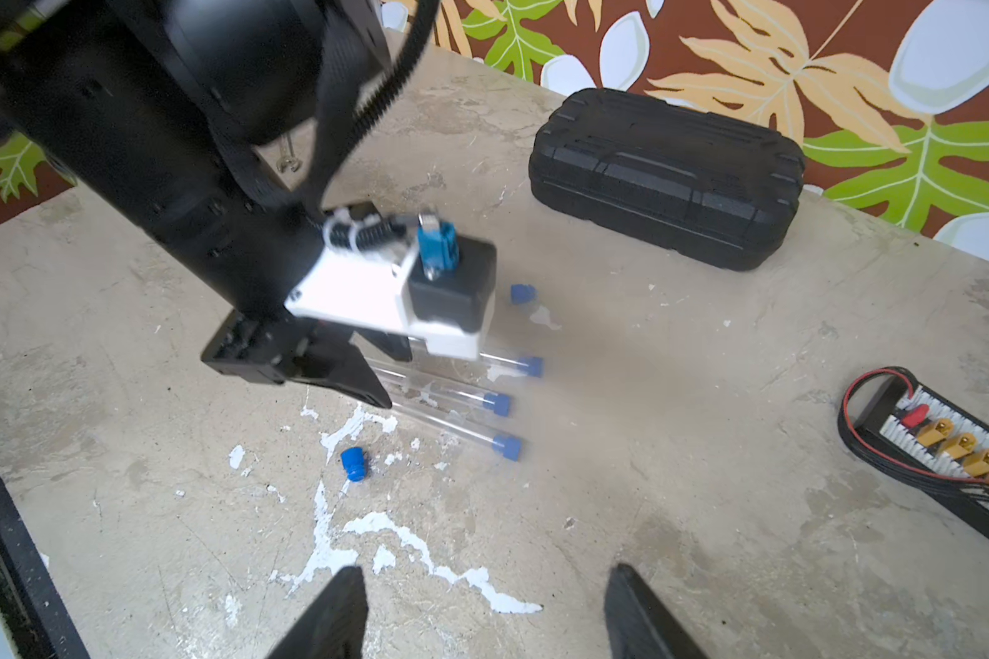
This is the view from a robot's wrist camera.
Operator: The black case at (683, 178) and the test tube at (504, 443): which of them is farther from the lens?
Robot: The black case.
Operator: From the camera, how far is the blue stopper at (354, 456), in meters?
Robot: 0.310 m.
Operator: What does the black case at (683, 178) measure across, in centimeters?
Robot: 14.0 cm.
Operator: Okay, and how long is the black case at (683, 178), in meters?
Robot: 0.242 m.
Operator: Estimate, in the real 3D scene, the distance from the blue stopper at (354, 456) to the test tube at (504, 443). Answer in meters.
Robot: 0.112 m.
